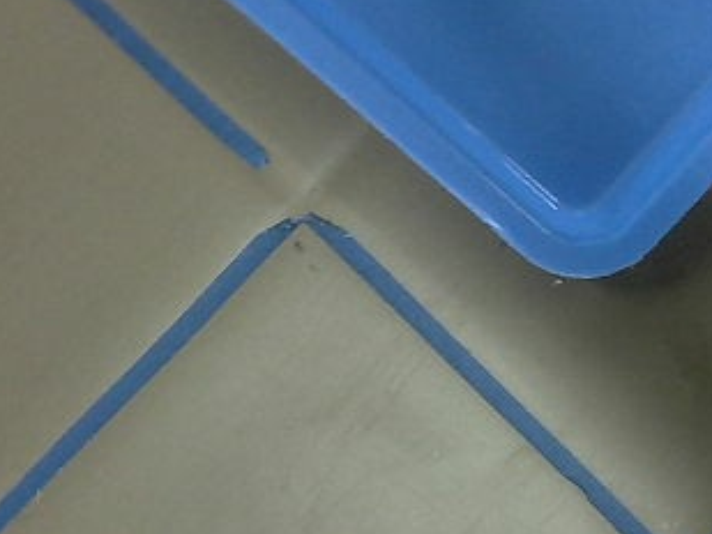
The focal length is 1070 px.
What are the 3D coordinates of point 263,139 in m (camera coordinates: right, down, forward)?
(-0.039, -0.054, 0.465)

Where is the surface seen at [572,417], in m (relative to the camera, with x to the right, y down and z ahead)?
(0.097, 0.067, 0.469)

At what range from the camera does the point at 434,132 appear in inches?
16.70

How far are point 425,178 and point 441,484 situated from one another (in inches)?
5.48

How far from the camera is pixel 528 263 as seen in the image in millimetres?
460

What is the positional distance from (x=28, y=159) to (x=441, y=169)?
0.601 feet

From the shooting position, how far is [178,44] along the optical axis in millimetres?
462

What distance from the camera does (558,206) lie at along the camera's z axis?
0.451m

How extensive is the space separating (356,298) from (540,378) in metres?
0.089

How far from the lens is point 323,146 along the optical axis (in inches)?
18.20

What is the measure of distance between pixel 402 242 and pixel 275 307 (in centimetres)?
6.3

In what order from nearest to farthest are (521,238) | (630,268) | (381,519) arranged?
(521,238) < (630,268) < (381,519)

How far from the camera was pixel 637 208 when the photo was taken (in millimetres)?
425

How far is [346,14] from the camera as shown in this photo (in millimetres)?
450

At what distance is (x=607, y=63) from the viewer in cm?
44.1

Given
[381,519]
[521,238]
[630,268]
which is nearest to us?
[521,238]

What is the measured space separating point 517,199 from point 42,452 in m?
0.248

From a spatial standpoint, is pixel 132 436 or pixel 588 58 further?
pixel 132 436

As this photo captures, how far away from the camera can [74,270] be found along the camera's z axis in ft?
1.589

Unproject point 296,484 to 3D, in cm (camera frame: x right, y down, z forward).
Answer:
(-2.7, 10.0, 48.9)

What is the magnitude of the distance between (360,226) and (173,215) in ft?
0.268

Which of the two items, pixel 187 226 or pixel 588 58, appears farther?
pixel 187 226
